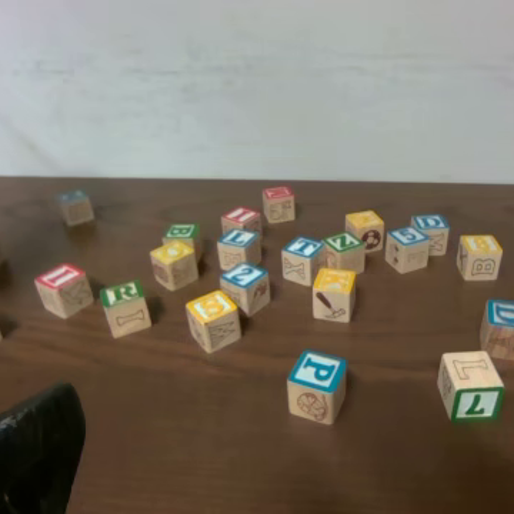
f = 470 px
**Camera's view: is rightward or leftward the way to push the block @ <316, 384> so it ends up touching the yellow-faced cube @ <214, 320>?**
Leftward

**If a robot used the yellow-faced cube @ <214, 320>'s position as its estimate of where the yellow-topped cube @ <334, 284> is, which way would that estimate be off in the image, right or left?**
Left

